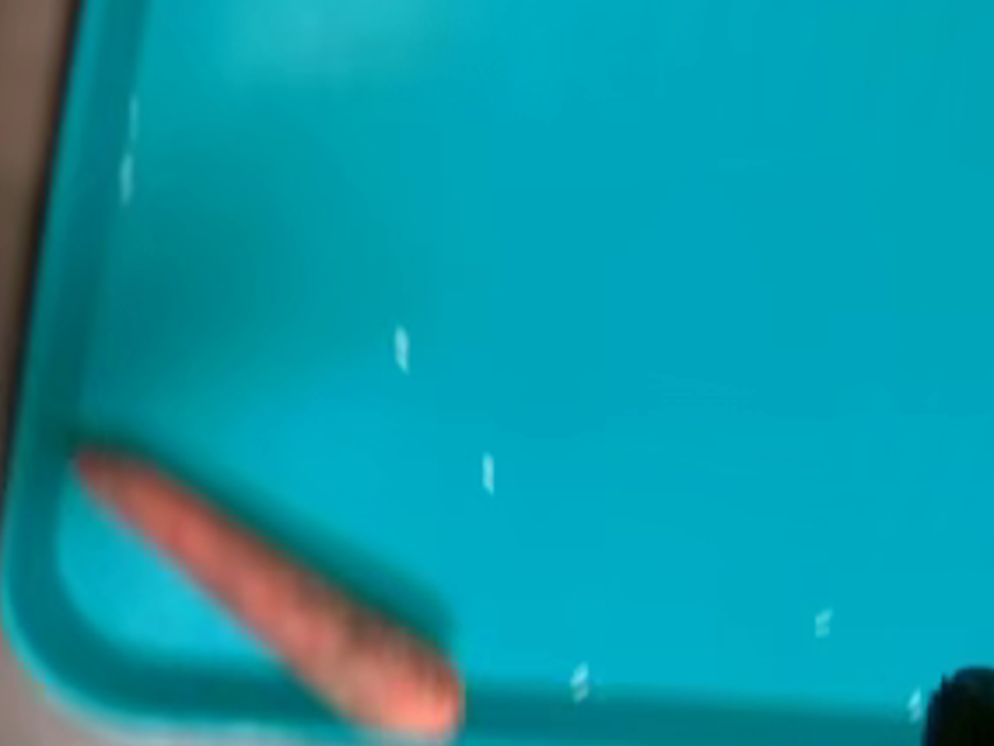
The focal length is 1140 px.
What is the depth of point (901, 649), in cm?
36.6
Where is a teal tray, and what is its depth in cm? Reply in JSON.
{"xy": [782, 106], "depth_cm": 30.4}
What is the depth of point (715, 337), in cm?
31.8
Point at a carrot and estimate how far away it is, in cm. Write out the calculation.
Pixel: (386, 677)
Edge pixels: (87, 488), (455, 724)
Apparent size = sqrt((455 - 87)**2 + (724 - 488)**2) = 437 px
Physical size ~ 11.5 cm
Distance from the camera = focal length * physical size / apparent size = 1140 * 11.5 / 437 = 30.0 cm
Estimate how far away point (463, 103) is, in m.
0.284
